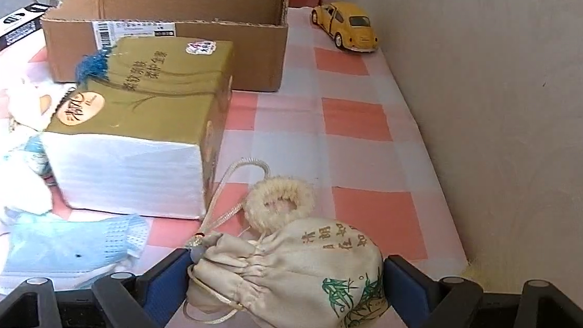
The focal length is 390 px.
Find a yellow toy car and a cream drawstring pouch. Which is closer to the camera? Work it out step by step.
Yellow toy car: pixel (344, 21), depth: about 42.1 cm
Cream drawstring pouch: pixel (309, 282), depth: about 11.9 cm
Depths: 11.9 < 42.1
Closer: cream drawstring pouch
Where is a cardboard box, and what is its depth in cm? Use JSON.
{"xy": [214, 9], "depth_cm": 40.7}
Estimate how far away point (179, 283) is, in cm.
11.8
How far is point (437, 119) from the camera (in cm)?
30.0
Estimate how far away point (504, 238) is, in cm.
20.1
